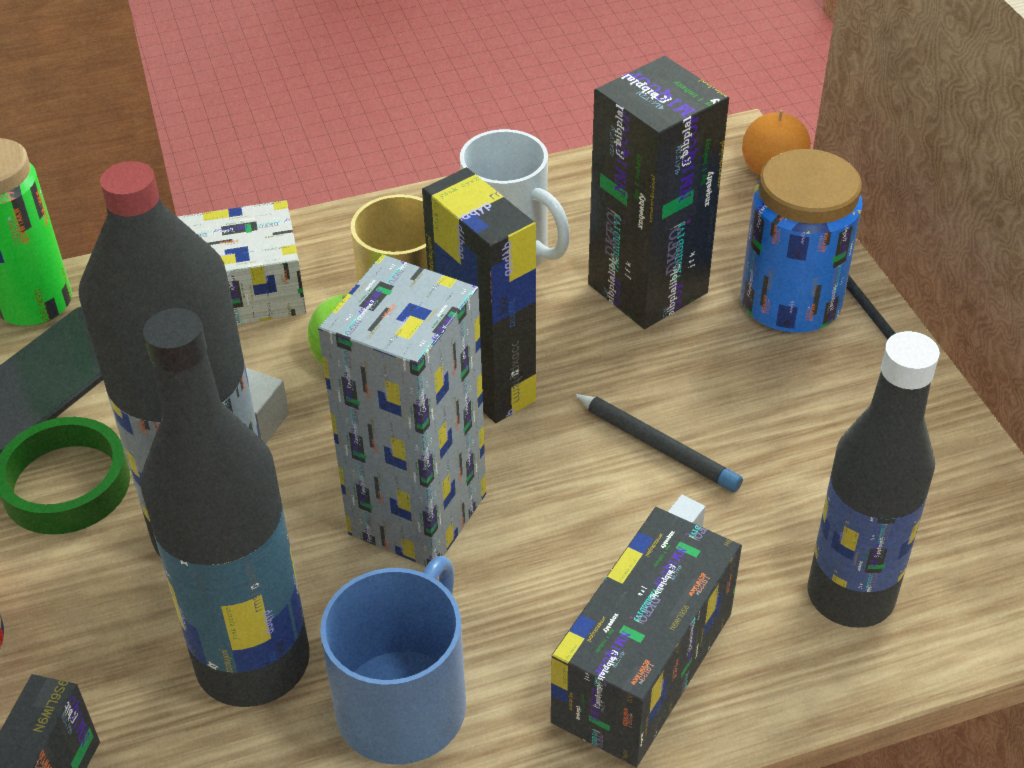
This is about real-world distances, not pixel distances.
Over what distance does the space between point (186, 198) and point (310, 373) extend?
5.578 ft

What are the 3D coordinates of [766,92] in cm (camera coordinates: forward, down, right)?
(299.1, -58.1, 50.7)

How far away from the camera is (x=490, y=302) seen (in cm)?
104.6

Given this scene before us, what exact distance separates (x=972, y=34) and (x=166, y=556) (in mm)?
737

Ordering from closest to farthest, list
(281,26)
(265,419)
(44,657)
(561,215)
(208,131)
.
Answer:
(44,657)
(265,419)
(561,215)
(208,131)
(281,26)

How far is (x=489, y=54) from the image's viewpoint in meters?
3.097

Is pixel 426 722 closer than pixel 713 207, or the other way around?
pixel 426 722

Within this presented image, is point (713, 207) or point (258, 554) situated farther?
point (713, 207)

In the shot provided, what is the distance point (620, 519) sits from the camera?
106.9cm

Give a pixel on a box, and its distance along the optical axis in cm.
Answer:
(643, 635), 90.8 cm

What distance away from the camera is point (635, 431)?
3.655ft

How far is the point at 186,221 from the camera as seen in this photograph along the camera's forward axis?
1214mm

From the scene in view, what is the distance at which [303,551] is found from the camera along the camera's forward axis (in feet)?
3.454

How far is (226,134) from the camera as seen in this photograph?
114.84 inches

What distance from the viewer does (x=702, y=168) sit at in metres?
1.125

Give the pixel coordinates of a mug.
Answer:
(394, 645)

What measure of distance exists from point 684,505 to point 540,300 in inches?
10.31

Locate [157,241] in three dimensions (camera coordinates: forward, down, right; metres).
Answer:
(0.861, -0.082, -0.203)

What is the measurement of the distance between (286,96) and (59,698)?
225.0 centimetres
